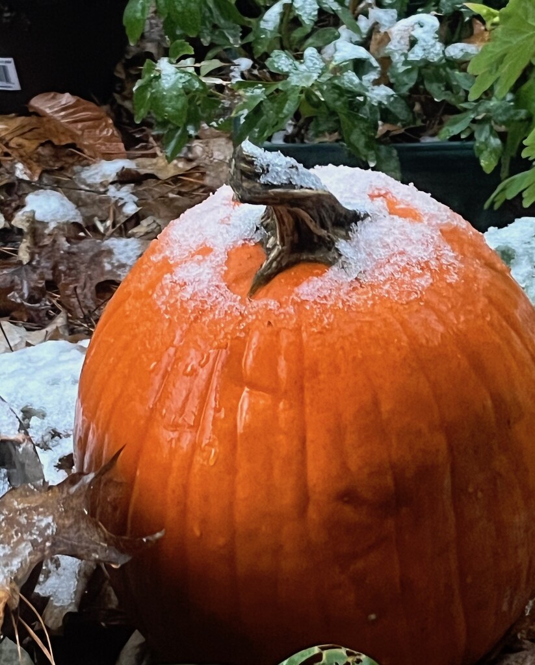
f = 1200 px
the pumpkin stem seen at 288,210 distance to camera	615 mm
